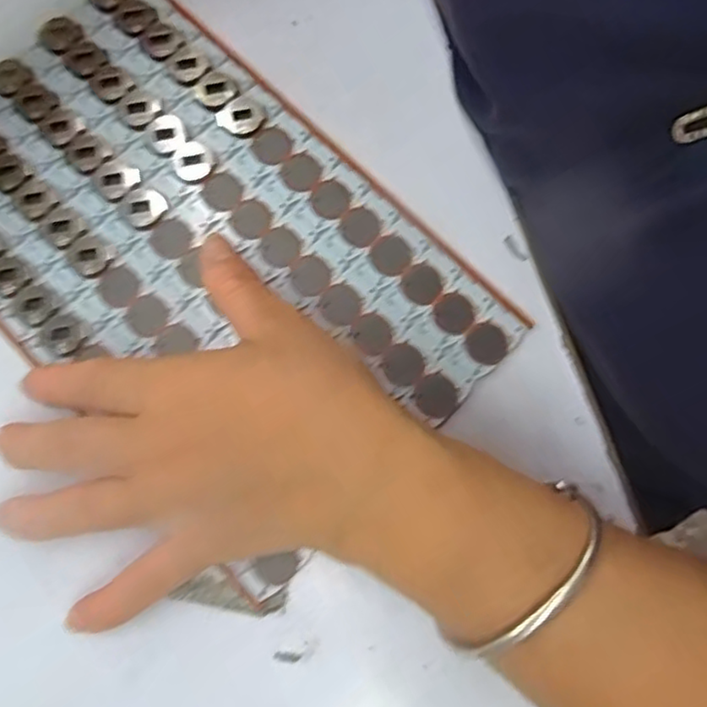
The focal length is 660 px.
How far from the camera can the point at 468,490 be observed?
208 mm

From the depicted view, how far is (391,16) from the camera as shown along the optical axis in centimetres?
31.4

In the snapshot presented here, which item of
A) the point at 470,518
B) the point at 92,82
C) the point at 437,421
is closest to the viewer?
the point at 470,518

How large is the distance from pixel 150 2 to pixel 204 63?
0.139 feet

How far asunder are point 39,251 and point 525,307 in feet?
0.686

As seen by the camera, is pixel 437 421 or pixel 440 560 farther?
pixel 437 421

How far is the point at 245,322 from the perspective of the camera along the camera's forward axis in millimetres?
246

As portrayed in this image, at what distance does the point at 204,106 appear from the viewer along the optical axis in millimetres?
292

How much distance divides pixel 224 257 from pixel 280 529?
110 mm

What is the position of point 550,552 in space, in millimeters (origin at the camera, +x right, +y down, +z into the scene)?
(60, 61, 203)

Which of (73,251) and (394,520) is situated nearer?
(394,520)

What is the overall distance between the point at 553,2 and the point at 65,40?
0.705 ft

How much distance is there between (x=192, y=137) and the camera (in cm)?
29.1

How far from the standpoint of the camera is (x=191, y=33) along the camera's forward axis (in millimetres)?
302

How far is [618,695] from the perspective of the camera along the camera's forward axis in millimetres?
200

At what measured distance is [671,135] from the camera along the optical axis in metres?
0.201

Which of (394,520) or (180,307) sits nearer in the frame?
(394,520)

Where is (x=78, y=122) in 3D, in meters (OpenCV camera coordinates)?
(-0.123, -0.103, 0.292)

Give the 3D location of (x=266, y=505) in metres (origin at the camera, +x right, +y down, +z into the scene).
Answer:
(-0.030, 0.052, 0.224)

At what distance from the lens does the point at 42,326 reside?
273 millimetres

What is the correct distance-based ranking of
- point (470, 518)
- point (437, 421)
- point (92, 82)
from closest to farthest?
point (470, 518) < point (437, 421) < point (92, 82)

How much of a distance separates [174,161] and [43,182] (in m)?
0.058

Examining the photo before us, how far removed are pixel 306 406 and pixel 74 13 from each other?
22.6cm
